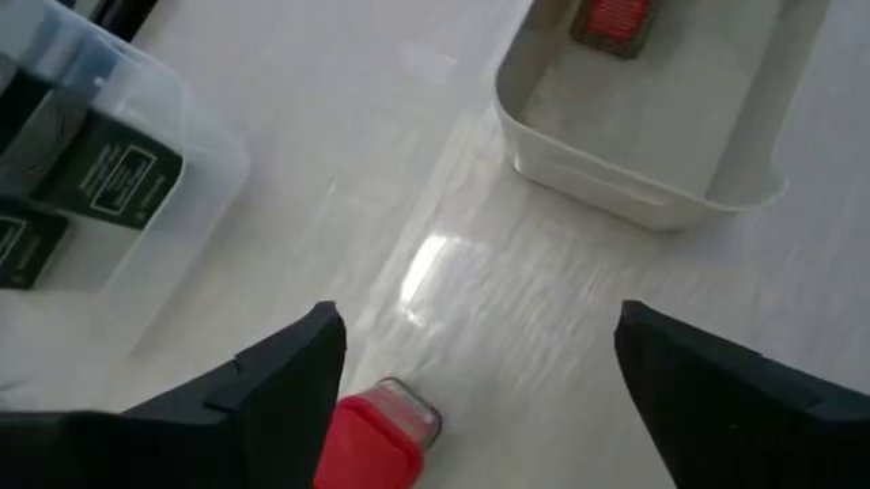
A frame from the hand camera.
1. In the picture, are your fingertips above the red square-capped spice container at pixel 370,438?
yes
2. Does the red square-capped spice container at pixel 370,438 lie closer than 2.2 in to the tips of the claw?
no
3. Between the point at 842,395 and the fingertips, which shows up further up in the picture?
the fingertips
